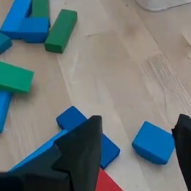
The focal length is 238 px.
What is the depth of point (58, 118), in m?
0.250
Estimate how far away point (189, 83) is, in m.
0.307
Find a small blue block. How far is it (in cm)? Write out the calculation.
Position in the image: (154, 142)
Edges: (136, 134), (171, 153)
Size in pixels = √((171 − 136)² + (153 − 134)²) = 40 px
True size ≈ 3.9 cm
Depth = focal length × true size / size in pixels = 238 × 3.9 / 40 = 23.2 cm
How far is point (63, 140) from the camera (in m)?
0.076
